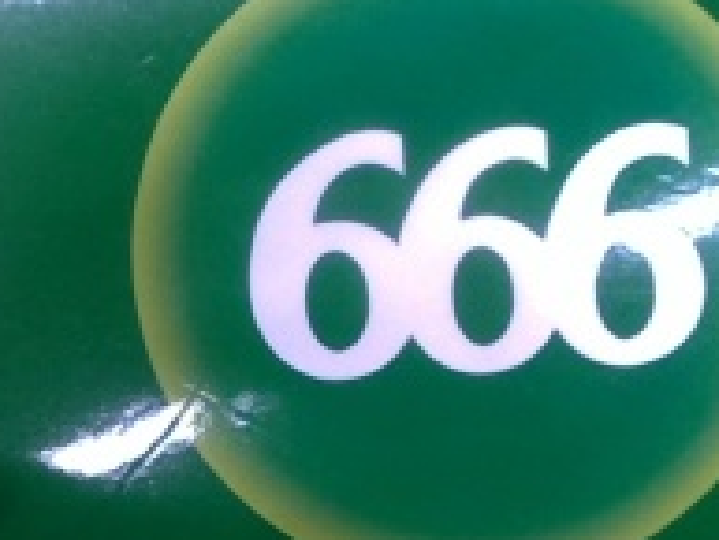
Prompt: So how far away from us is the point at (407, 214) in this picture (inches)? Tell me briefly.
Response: Relative to the camera, the point at (407, 214) sits at a depth of 2.7 inches.

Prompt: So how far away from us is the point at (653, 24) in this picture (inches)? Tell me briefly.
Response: Relative to the camera, the point at (653, 24) sits at a depth of 2.7 inches.

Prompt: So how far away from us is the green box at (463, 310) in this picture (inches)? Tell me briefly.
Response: Relative to the camera, the green box at (463, 310) sits at a depth of 2.7 inches.

